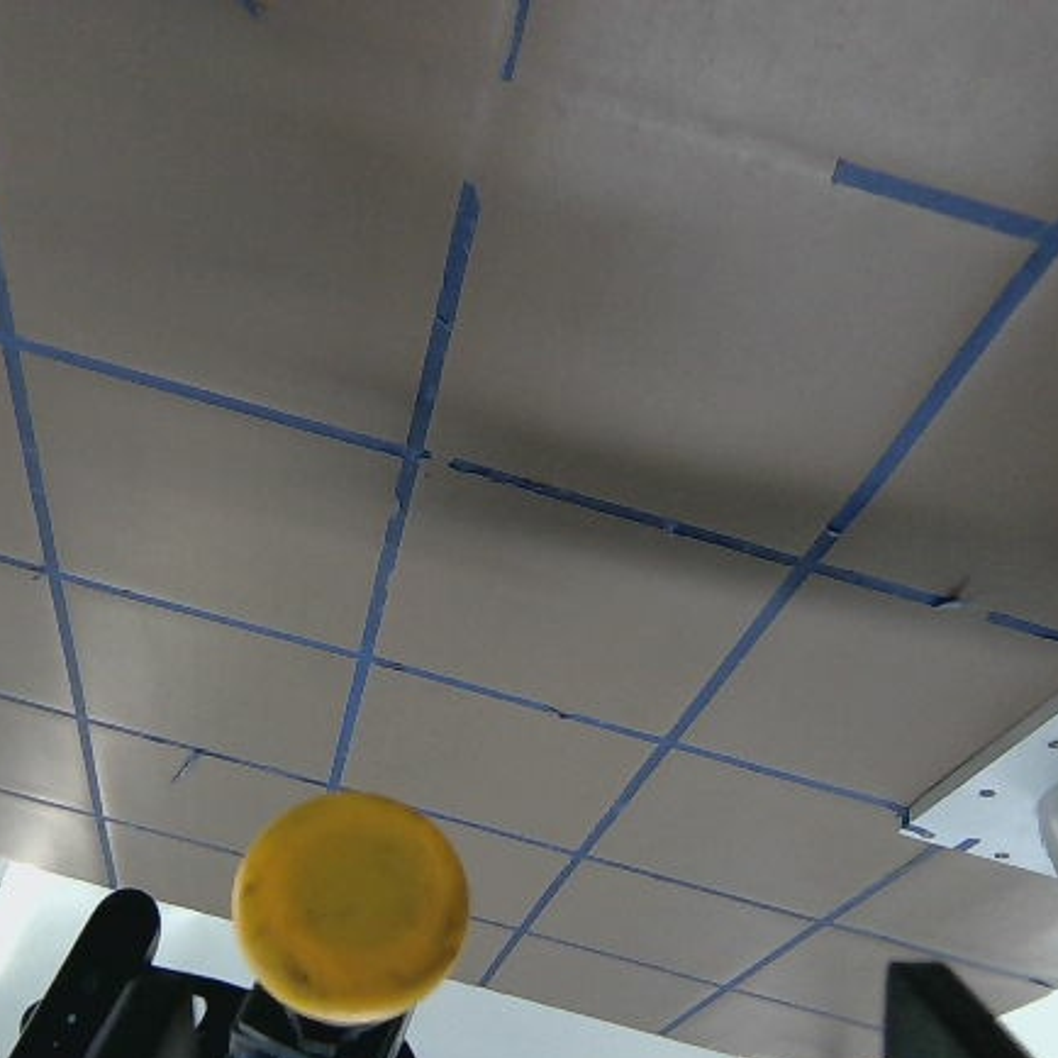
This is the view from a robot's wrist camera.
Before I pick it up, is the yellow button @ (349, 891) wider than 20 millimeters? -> Yes
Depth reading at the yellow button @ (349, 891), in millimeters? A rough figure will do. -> Approximately 183 millimeters
